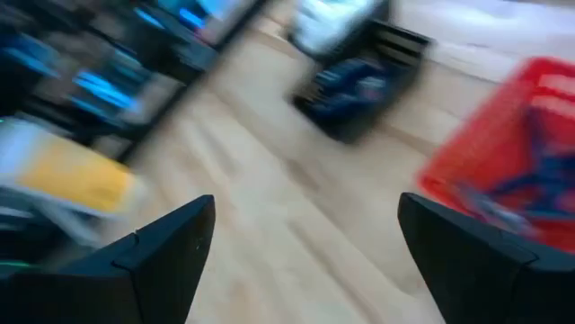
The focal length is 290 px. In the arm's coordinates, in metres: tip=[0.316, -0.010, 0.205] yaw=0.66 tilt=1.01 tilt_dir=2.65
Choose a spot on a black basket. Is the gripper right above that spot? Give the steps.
Black basket: pixel (384, 43)
Spot straight below the gripper: (423, 282)
Gap right in the picture ~ 0.018 m, after correcting for the viewing angle (in raw pixels, the point is left of the landing spot)
Gap up in the picture ~ 0.287 m
Picture right, in the arm's axes = (cos(yaw), sin(yaw)) = (cos(0.66), sin(0.66)) = (0.790, 0.613)
Picture up, in the arm's axes = (-sin(yaw), cos(yaw)) = (-0.613, 0.790)
Move = gap right * picture right + gap up * picture up = 0.018 * (0.790, 0.613) + 0.287 * (-0.613, 0.790) = (-0.162, 0.238) m
Goal = tip + move = (0.316, -0.010) + (-0.162, 0.238) = (0.154, 0.228) m
Length of the move = sqrt((-0.162)**2 + 0.238**2) = 0.288 m
Lined up (within 0.02 m)? 0.288 >= 0.02, so no
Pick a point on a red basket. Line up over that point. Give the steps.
Red basket: pixel (483, 157)
Spot straight below the gripper: (423, 282)
Gap right in the picture ~ 0.079 m
Gap up in the picture ~ 0.106 m
Picture right, in the arm's axes = (cos(yaw), sin(yaw)) = (cos(0.66), sin(0.66)) = (0.790, 0.613)
Picture up, in the arm's axes = (-sin(yaw), cos(yaw)) = (-0.613, 0.790)
Move = gap right * picture right + gap up * picture up = 0.079 * (0.790, 0.613) + 0.106 * (-0.613, 0.790) = (-0.003, 0.132) m
Goal = tip + move = (0.316, -0.010) + (-0.003, 0.132) = (0.313, 0.122) m
Length of the move = sqrt((-0.003)**2 + 0.132**2) = 0.132 m
Lined up before the move (within 0.02 m)? 0.132 >= 0.02, so no
